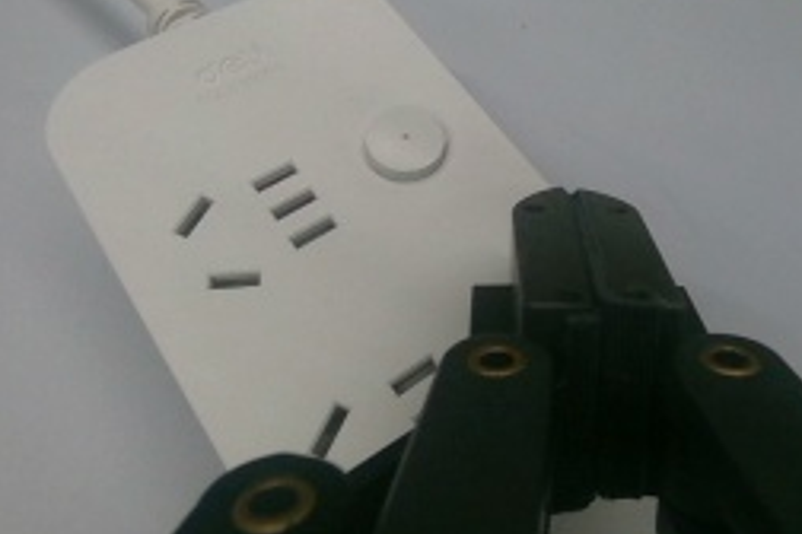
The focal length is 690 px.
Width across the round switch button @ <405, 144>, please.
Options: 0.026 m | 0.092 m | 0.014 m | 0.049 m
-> 0.014 m
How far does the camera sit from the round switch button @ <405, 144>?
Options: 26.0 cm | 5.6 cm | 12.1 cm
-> 12.1 cm
